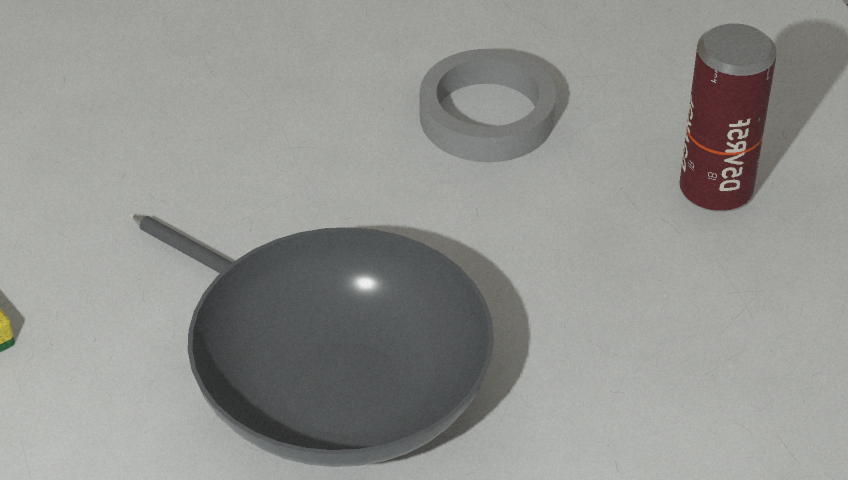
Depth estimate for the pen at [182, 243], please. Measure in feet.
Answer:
Its depth is about 4.4ft.
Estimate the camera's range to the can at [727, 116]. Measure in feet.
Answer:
About 4.3ft from the camera.
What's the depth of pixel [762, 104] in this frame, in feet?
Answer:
Somewhere near 4.3ft.
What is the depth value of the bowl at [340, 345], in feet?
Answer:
4.2ft from the camera.
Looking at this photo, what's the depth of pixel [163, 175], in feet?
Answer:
Close to 4.6ft.
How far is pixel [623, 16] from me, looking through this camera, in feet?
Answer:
Its depth is about 5.0ft.
